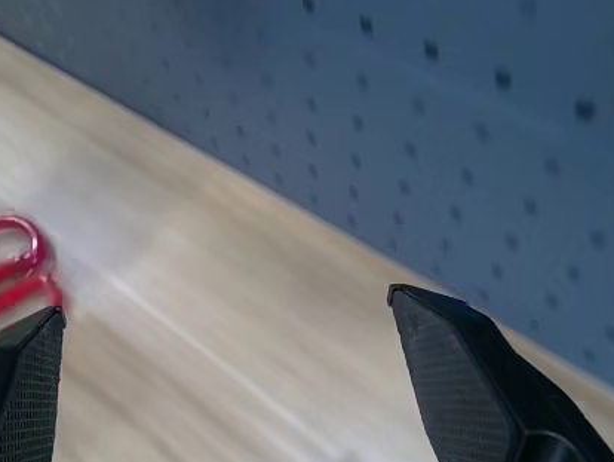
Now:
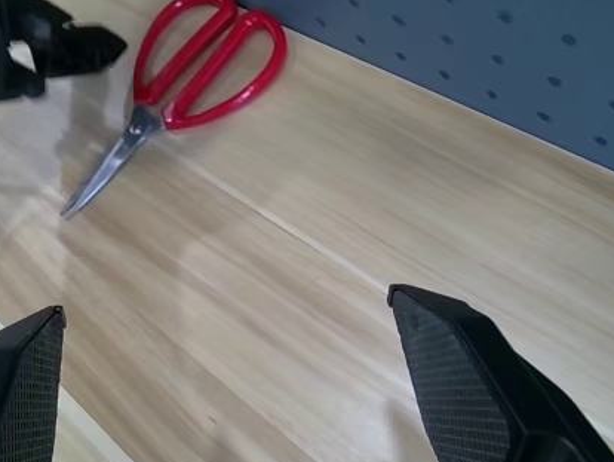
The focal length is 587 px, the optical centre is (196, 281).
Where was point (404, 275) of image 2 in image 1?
[311, 407]
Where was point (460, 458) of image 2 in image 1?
on the gripper
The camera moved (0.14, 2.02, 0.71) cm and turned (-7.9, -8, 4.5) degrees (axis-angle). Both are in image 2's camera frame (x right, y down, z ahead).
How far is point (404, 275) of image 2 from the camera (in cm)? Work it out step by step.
Match in image 1: (311, 407)
Lens distortion: small
With the camera's turn undone = (311, 407) rotated by (7.9, 8, -4.5) degrees = (403, 315)
Parallax in y = 315 − 275 = 40 px
Pixels from centre = 315 − 281 = 34 px
Depth = (focal length × move down − pixels from centre × move ahead) ÷ parallax = (587 × 2.02 − 34 × 0.71) ÷ 40 = (1185.74 − 24.14) ÷ 40 = 1161.6 ÷ 40 = 29.0 cm
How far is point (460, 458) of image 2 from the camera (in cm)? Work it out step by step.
Match in image 1: it moves with the camera, so can't triangulate
Depth ≈ 9.8 cm
